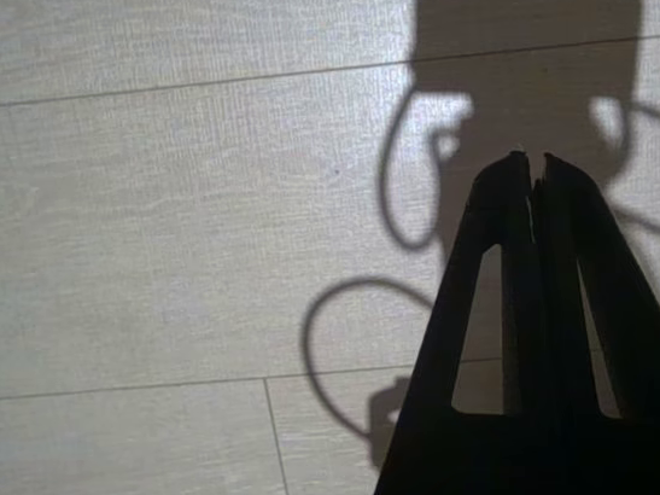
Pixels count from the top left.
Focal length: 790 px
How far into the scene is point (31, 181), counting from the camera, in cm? About 53.3 centimeters from the camera.
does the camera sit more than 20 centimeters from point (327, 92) Yes
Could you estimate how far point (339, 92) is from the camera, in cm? 47.6 centimeters from the camera.
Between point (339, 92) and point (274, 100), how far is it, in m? About 0.040 meters, straight-line.
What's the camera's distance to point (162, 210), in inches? Maybe 20.5 inches.
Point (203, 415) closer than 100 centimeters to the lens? Yes
